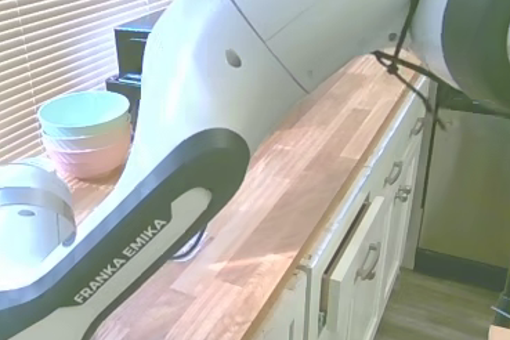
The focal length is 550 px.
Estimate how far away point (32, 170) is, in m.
0.448
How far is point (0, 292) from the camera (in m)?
0.359
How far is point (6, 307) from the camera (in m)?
0.348
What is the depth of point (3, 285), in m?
0.362
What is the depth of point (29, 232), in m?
0.401
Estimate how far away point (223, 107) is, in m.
0.329
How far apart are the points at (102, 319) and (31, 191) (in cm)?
12.1
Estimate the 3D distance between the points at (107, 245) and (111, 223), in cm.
1.4
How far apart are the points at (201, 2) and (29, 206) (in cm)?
20.4
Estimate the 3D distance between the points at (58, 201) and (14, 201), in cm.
3.8
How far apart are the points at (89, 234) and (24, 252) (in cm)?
7.5
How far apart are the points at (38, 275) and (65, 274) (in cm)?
2.5
